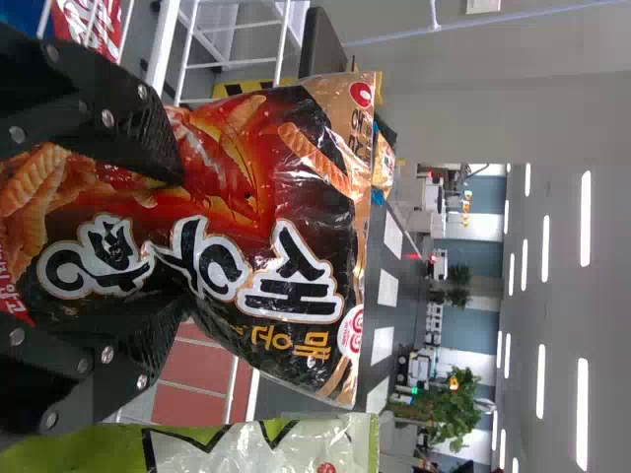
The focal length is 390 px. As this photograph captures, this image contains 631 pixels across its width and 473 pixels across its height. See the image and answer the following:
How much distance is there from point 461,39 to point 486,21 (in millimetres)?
97

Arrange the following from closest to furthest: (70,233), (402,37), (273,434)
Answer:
(70,233) < (273,434) < (402,37)

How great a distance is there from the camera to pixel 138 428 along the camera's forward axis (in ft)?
0.619

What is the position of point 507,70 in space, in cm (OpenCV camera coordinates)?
(67.8, -59.6, 139.5)

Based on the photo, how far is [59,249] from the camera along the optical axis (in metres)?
0.138

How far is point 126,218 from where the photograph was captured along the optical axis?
140 mm

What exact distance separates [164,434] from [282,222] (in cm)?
12.8

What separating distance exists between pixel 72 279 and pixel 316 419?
0.138 meters

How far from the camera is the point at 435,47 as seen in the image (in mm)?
1460

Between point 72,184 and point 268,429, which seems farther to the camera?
point 268,429

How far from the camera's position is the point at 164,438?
183 millimetres

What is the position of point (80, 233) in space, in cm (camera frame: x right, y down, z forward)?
(-8.5, 0.0, 13.7)

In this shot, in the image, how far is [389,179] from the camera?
1446 millimetres

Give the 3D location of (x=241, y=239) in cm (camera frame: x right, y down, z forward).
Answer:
(-2.6, 0.2, 13.0)

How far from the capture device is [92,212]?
13.8cm

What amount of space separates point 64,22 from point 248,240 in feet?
0.695

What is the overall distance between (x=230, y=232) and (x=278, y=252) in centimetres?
1.8

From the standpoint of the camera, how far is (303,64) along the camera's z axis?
1.025 metres

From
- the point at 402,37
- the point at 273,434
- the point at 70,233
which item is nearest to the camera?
the point at 70,233

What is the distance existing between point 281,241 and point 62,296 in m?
0.083

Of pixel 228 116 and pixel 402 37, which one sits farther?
pixel 402 37

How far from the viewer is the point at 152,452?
0.176 metres

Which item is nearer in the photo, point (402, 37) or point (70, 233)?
point (70, 233)
